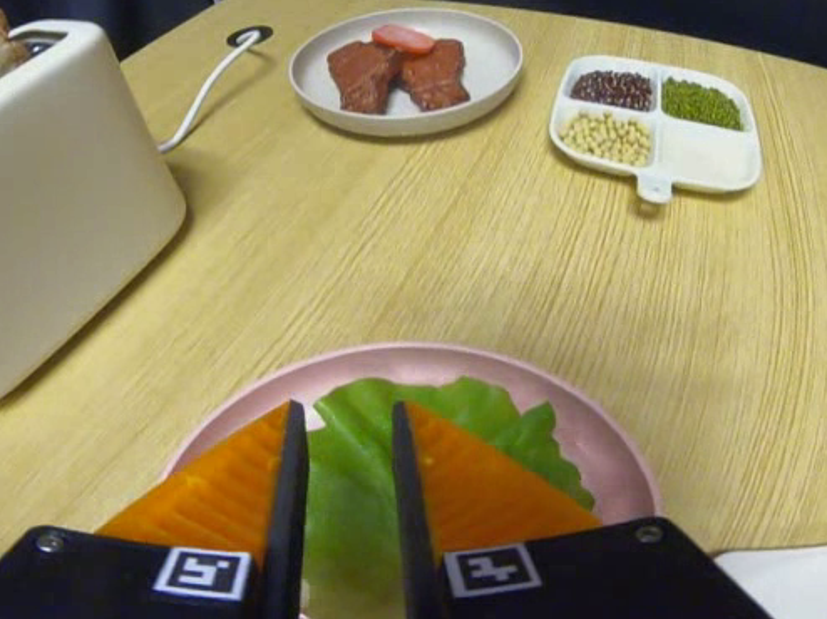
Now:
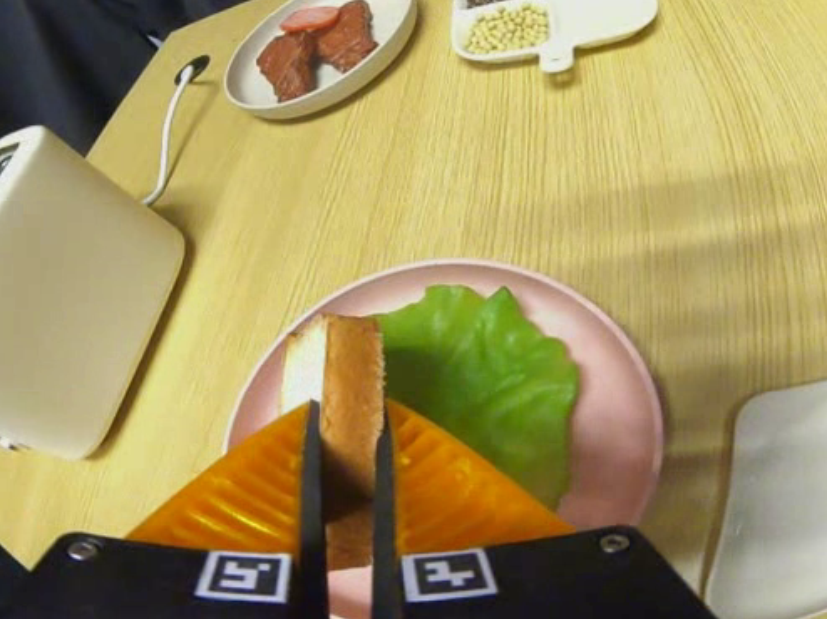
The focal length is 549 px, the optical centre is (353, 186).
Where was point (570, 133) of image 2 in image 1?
[640, 264]
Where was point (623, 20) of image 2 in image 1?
[723, 174]
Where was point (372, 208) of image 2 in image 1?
[411, 262]
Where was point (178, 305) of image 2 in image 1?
[151, 279]
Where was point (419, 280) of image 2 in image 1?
[452, 363]
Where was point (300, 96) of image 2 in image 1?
[368, 113]
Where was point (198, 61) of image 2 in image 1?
[260, 30]
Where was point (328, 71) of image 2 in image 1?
[404, 99]
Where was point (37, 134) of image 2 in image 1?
[91, 34]
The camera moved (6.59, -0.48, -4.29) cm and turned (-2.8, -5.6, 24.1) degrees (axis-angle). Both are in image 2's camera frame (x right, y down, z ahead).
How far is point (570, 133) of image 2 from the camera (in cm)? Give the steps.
In image 1: (640, 264)
Lens distortion: too large to triangulate
Depth by eye ≈ 31.2 cm
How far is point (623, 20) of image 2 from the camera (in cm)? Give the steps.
In image 1: (723, 174)
Lens distortion: too large to triangulate
Depth by eye ≈ 32.7 cm
